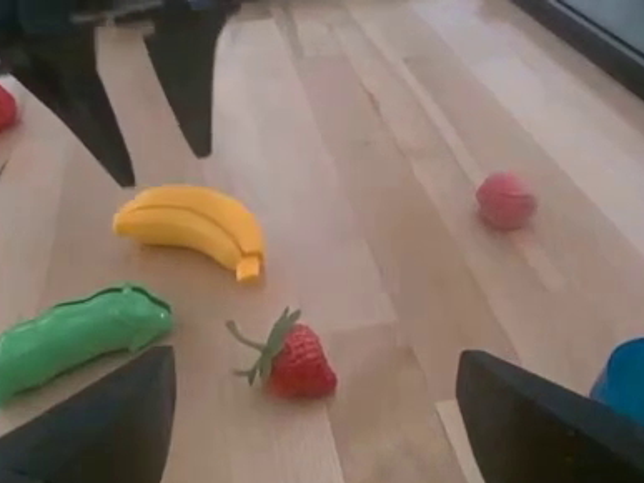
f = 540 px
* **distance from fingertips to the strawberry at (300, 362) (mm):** 128
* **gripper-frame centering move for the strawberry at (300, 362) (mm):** right by 4, down by 55
